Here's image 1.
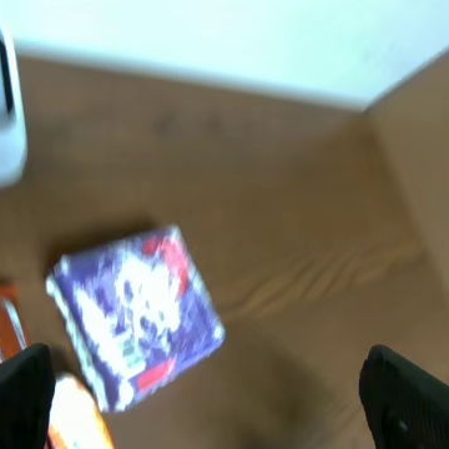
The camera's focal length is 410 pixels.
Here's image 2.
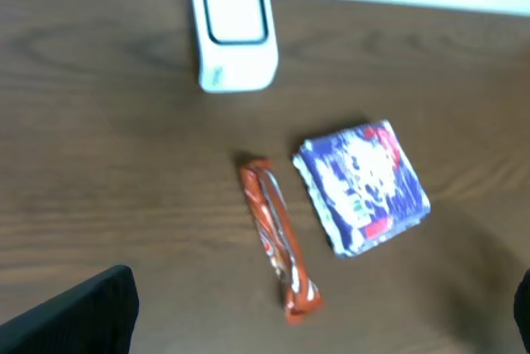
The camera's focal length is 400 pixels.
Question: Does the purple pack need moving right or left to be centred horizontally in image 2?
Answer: Left.

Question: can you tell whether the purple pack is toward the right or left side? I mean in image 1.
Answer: Left.

